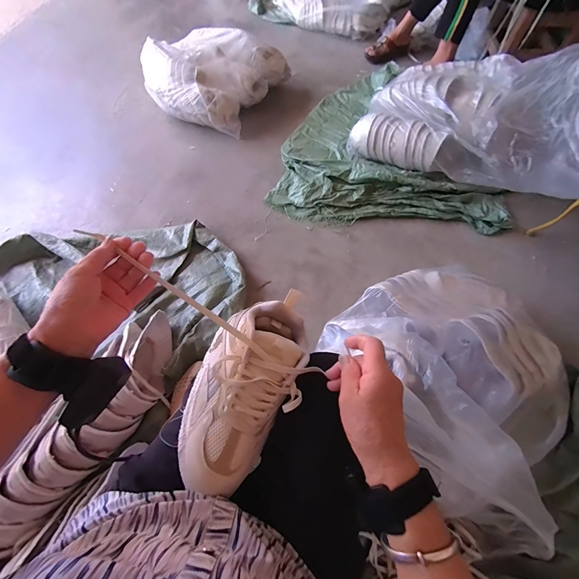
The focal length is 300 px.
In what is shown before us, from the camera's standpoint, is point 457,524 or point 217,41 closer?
point 457,524

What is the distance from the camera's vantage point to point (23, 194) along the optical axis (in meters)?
1.03

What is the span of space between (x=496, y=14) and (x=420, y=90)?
0.67 metres

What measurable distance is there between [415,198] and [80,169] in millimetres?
1187

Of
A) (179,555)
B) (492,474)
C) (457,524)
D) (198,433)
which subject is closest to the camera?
(179,555)

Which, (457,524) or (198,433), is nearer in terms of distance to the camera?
(198,433)

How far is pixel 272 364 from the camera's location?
0.37 m

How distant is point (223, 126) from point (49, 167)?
2.160 feet

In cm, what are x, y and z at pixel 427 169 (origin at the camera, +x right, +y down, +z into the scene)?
(46.8, -40.4, 102.1)

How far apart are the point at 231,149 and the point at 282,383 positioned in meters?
1.06

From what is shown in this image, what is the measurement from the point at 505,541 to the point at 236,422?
62.4 centimetres

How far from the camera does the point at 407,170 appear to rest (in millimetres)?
1074

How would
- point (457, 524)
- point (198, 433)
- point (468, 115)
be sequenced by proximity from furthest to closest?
point (468, 115), point (457, 524), point (198, 433)

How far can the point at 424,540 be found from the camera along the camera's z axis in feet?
0.81

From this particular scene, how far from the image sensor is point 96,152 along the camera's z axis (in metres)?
1.11

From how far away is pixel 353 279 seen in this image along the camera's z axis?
3.042 feet

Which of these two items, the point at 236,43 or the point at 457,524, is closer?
the point at 457,524

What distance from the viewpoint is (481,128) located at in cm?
91.4

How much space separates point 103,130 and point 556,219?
1.60m

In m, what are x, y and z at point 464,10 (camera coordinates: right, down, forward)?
(0.630, -1.007, 1.090)

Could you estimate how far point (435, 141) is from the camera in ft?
3.17

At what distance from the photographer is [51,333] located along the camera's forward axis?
28.3 centimetres

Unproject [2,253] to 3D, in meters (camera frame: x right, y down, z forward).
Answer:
(-0.835, -0.105, 0.879)
